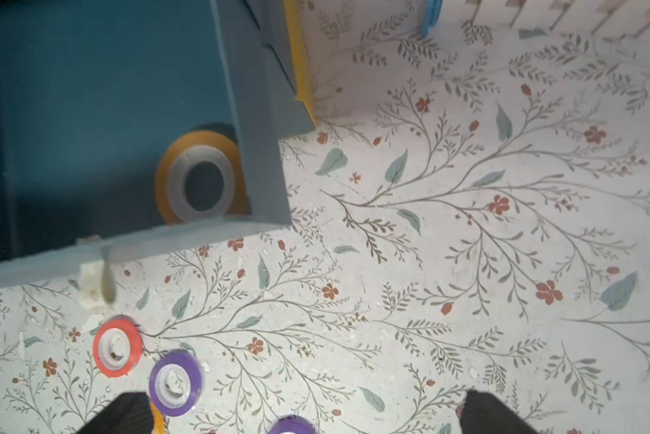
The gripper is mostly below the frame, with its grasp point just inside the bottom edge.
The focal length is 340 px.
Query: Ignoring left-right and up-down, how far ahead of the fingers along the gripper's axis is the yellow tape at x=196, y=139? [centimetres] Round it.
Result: 13 cm in the pointing direction.
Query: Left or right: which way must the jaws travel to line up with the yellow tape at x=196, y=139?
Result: I'm going with left.
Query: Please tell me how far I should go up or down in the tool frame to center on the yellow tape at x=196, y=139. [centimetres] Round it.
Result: You'd move 4 cm up.
